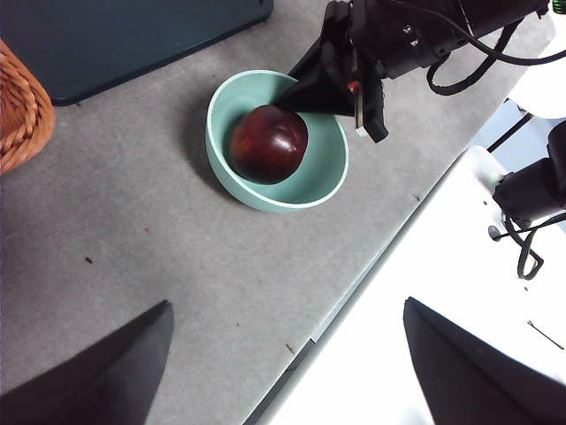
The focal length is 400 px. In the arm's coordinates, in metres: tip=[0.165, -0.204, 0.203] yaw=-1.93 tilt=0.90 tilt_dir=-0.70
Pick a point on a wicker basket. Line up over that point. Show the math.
Wicker basket: pixel (26, 112)
Spot straight below the gripper: (187, 371)
Offset right in the image ≈ -0.118 m
Offset up in the image ≈ 0.126 m
Image right, in the arm's axes = (cos(yaw), sin(yaw)) = (cos(-1.93), sin(-1.93)) = (-0.352, -0.936)
Image up, in the arm's axes = (-sin(yaw), cos(yaw)) = (0.936, -0.352)
Move = offset right × image right + offset up × image up = -0.118 × (-0.352, -0.936) + 0.126 × (0.936, -0.352) = (0.159, 0.066) m
Goal = tip + move = (0.165, -0.204) + (0.159, 0.066) = (0.324, -0.138) m
Distance to move = √(0.159² + 0.066²) = 0.172 m
Lined up already (within 0.02 m)? 0.172 ≥ 0.02, so no
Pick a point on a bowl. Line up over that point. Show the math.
Bowl: pixel (319, 176)
Spot straight below the gripper: (187, 371)
Offset right in the image ≈ 0.086 m
Offset up in the image ≈ 0.153 m
Image right, in the arm's axes = (cos(yaw), sin(yaw)) = (cos(-1.93), sin(-1.93)) = (-0.352, -0.936)
Image up, in the arm's axes = (-sin(yaw), cos(yaw)) = (0.936, -0.352)
Move = offset right × image right + offset up × image up = 0.086 × (-0.352, -0.936) + 0.153 × (0.936, -0.352) = (0.113, -0.134) m
Goal = tip + move = (0.165, -0.204) + (0.113, -0.134) = (0.278, -0.338) m
Distance to move = √(0.113² + (-0.134)²) = 0.175 m
Lined up already (within 0.02 m)? 0.175 ≥ 0.02, so no
